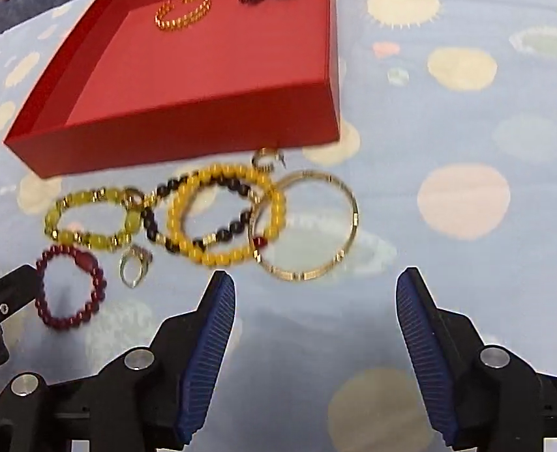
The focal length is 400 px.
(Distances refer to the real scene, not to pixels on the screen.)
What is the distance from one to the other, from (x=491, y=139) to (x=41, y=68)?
47.0 centimetres

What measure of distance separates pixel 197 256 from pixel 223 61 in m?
0.17

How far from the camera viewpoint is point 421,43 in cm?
25.6

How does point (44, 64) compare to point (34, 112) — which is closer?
point (34, 112)

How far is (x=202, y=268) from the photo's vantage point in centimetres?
21.3

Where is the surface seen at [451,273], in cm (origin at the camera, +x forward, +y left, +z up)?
(17.7, -8.0, -2.4)

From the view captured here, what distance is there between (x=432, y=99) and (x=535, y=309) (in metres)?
0.14

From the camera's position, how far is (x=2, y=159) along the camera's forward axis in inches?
12.69

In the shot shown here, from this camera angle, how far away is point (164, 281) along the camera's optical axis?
0.707ft

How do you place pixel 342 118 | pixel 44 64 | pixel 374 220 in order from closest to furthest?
pixel 374 220
pixel 342 118
pixel 44 64

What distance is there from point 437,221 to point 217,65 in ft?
0.68

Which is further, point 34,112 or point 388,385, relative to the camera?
point 34,112

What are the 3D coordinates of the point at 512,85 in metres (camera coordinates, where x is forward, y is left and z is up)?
(0.218, -0.150, 0.088)

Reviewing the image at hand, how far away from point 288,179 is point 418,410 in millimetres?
139

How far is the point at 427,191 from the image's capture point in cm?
20.0

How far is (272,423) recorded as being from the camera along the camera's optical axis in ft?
0.55

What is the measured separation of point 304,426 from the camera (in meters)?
0.16

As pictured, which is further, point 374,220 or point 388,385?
point 374,220

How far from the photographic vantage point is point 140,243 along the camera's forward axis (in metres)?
0.23

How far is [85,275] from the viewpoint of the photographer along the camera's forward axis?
0.758ft

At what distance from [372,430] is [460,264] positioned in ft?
0.28

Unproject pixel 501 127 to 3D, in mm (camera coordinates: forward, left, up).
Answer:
(206, -130, 56)

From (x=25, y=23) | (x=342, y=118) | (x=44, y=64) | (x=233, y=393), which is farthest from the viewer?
(x=25, y=23)
